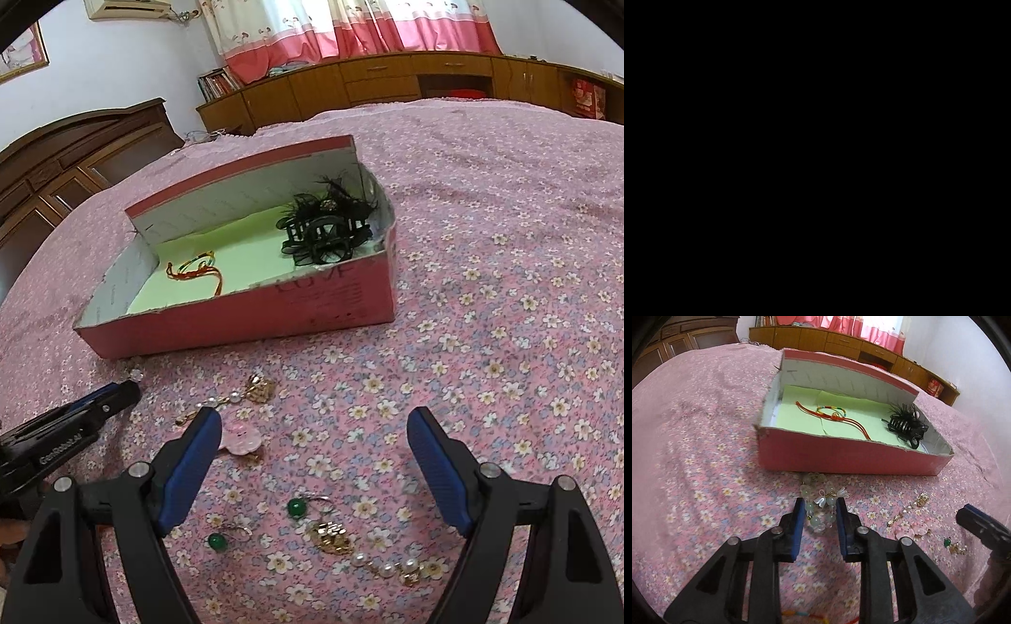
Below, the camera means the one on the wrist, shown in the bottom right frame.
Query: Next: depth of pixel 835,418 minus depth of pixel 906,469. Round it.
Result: Estimated 0.05 m.
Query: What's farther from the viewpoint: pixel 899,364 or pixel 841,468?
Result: Pixel 899,364 is farther.
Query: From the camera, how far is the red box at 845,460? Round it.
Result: About 0.13 m from the camera.
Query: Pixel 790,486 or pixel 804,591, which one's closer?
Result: Pixel 804,591, I think.
